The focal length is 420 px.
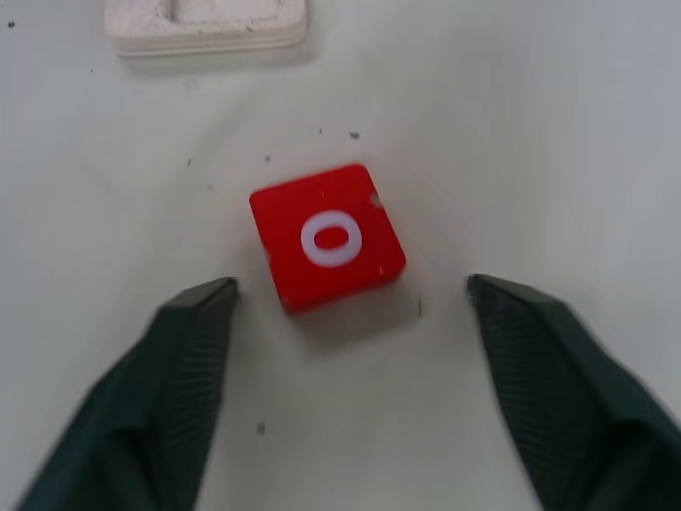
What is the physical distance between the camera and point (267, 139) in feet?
0.405

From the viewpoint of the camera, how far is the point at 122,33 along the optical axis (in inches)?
4.86

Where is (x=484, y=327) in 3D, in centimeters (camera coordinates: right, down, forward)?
(3.2, 1.6, 9.1)

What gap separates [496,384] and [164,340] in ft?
0.211

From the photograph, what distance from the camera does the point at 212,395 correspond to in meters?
0.078

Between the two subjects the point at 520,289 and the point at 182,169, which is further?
the point at 182,169

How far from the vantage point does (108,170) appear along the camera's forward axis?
0.118 metres

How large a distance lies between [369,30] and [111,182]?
9.4 centimetres

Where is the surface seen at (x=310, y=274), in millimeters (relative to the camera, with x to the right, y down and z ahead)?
(-6, 4, 99)

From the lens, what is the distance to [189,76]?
13.0 cm

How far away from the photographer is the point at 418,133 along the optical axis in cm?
12.7

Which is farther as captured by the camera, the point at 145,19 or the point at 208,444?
the point at 145,19

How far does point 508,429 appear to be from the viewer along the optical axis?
0.080 meters

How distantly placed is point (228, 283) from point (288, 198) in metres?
0.026

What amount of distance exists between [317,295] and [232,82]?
0.250ft

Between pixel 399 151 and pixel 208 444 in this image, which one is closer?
pixel 208 444

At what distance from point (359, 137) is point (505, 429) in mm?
87

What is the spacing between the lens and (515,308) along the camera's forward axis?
7.9 cm

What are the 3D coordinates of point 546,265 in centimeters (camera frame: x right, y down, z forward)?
(5.7, 0.3, 11.2)

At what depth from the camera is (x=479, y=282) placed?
0.313ft

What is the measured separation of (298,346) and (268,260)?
23 mm
